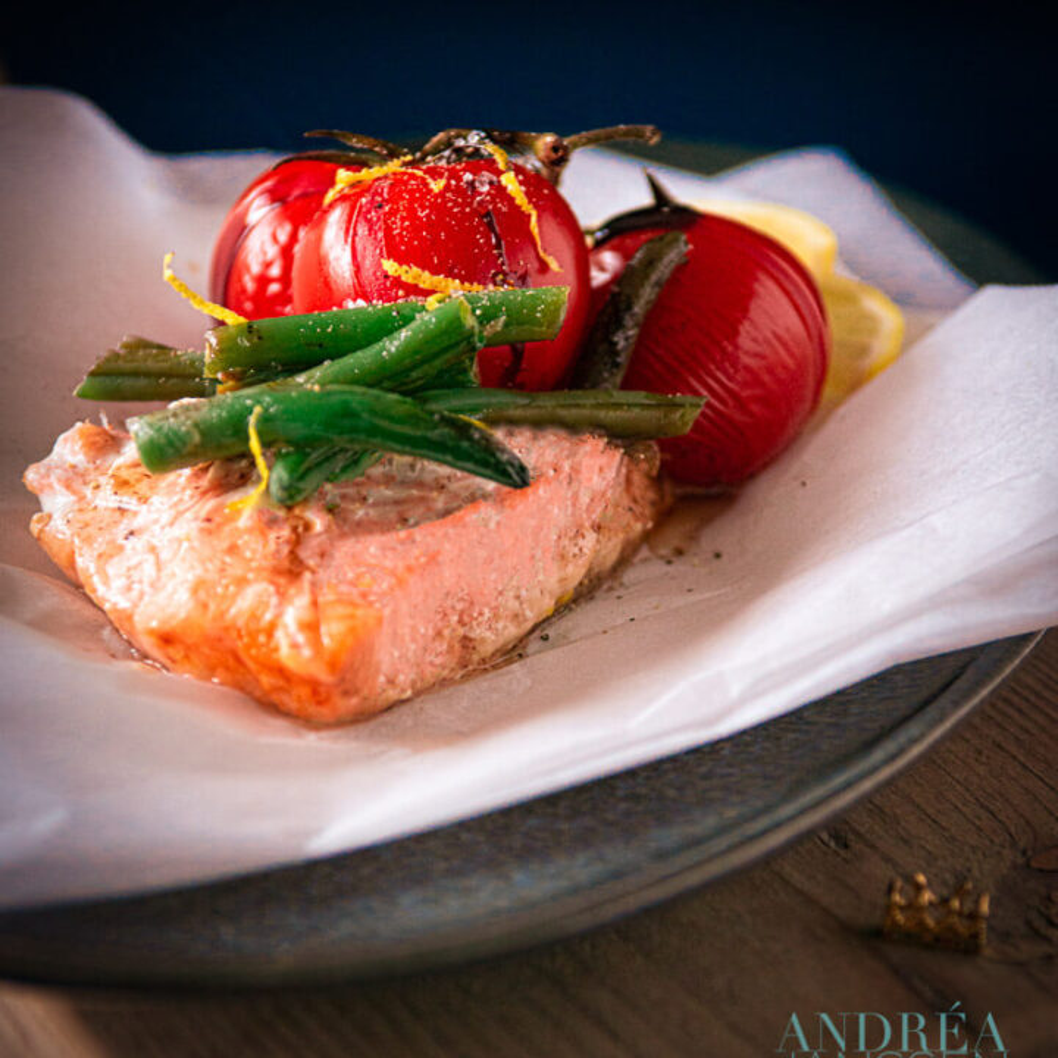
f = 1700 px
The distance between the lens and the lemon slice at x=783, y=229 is 15 inches.
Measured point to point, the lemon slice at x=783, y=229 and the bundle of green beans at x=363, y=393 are 6 inches apart.
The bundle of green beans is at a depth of 10 inches.
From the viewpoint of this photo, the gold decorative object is 9 inches away.
